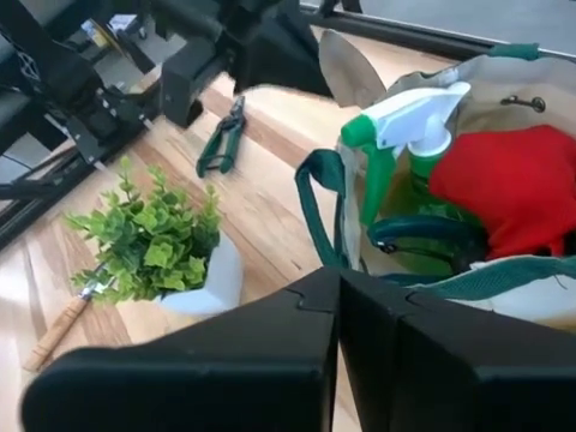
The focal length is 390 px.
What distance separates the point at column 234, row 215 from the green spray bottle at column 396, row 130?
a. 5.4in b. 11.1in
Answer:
b
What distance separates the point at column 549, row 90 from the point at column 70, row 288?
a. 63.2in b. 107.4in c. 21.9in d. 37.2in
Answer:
c
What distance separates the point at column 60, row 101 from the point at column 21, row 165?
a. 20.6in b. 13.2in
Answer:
b
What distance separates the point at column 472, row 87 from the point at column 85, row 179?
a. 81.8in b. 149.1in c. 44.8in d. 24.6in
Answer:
d
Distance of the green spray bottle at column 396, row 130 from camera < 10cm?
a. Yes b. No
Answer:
b
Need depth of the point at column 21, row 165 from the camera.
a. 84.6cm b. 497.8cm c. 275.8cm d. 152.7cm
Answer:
a
